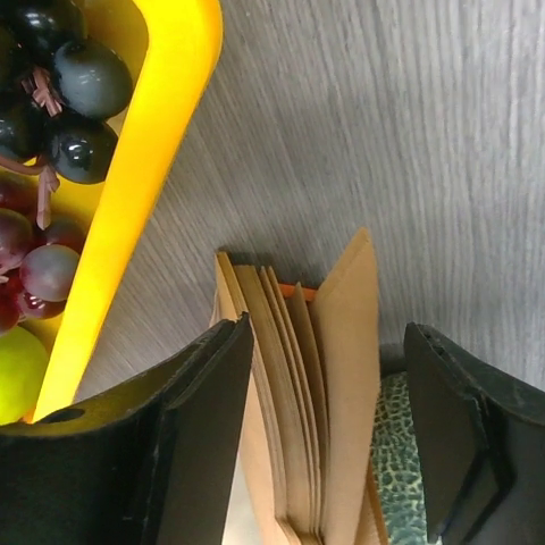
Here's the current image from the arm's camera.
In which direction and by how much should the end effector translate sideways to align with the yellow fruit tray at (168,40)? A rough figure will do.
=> 3 cm to the left
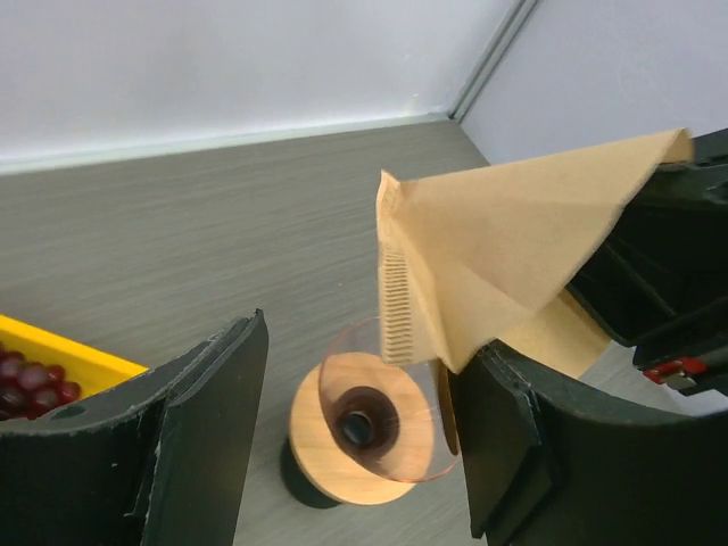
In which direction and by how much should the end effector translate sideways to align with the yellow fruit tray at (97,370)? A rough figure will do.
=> 24 cm to the left
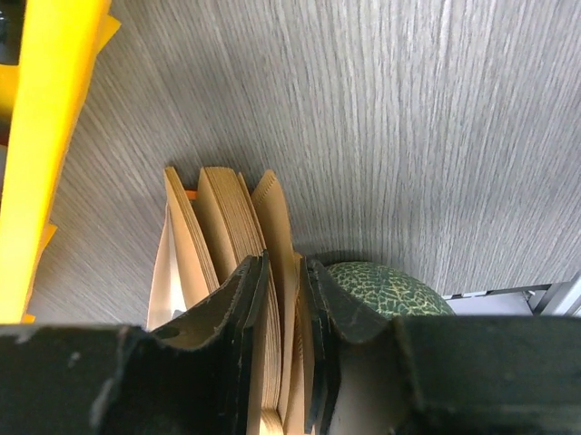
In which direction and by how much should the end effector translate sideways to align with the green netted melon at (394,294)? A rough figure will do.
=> 6 cm to the right
